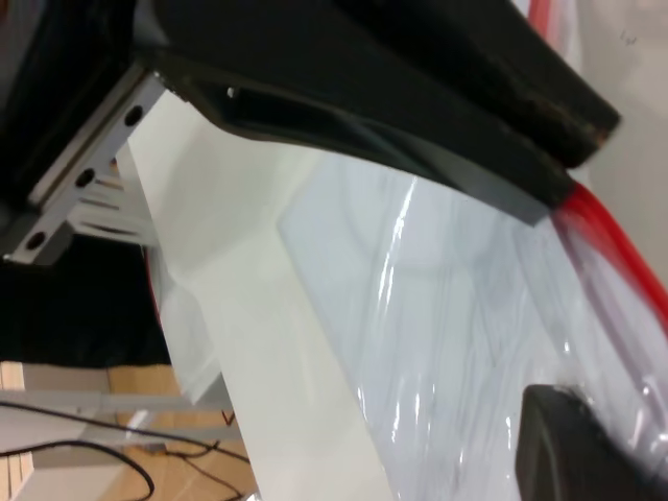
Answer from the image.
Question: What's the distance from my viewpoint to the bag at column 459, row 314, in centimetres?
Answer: approximately 29.5 centimetres

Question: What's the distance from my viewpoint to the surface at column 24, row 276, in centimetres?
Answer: approximately 110.3 centimetres

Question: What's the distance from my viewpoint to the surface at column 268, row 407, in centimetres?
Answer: approximately 39.6 centimetres

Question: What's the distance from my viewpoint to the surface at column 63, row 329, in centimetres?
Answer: approximately 114.8 centimetres

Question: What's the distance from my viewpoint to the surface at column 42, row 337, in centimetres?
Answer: approximately 113.0 centimetres

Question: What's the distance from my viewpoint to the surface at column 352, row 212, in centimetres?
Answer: approximately 36.0 centimetres

